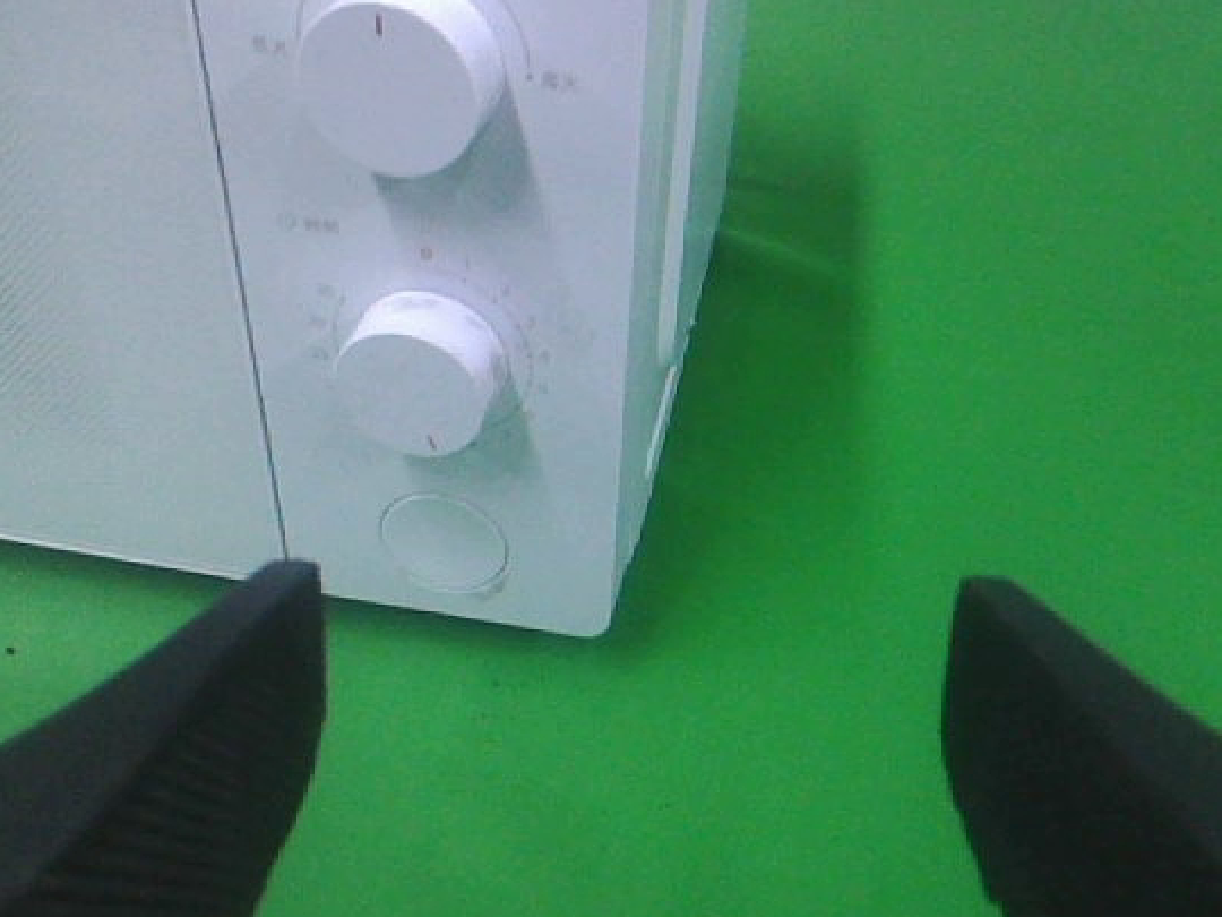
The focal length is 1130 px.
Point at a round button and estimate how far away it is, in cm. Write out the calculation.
Pixel: (446, 542)
Endpoints: (385, 544), (505, 544)
Size in pixels = 505 - 385 = 120 px
Physical size ≈ 3.3 cm
Depth = focal length · physical size / size in pixels = 1130 · 3.3 / 120 = 31.1 cm
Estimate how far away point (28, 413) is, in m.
0.299
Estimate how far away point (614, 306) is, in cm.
25.5
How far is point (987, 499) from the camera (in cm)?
39.6
